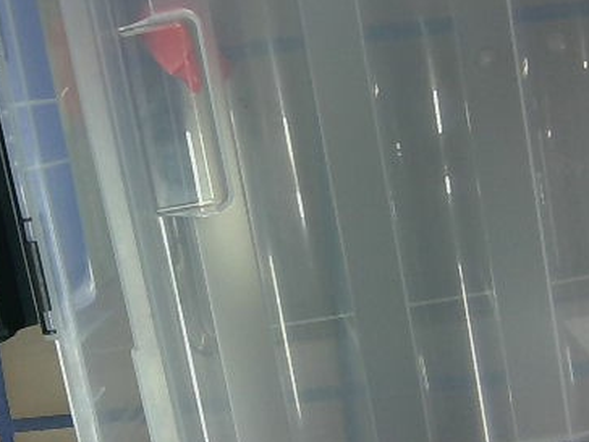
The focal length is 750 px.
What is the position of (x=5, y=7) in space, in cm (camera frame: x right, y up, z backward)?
(-12.0, 8.9, -30.5)

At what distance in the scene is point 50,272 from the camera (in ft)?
1.062

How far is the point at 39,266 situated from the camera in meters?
0.326

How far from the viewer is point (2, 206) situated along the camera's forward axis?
33.3 cm

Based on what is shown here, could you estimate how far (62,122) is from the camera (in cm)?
33.5

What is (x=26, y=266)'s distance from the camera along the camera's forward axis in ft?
1.086

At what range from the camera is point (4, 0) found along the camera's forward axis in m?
0.305

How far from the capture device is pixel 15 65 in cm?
31.0

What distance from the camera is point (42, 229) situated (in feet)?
1.056

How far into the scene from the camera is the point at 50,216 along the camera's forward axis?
12.64 inches
